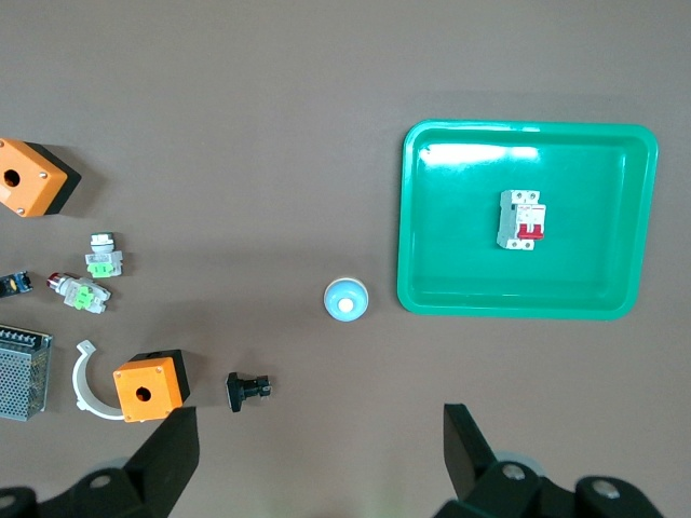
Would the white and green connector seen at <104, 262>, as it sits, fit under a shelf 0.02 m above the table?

Nope

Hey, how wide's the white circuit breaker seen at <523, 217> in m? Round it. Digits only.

0.06

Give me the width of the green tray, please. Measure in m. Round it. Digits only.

0.33

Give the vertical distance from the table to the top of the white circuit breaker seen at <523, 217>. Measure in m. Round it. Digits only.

0.07

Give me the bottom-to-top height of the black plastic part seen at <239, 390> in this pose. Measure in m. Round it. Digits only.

0.04

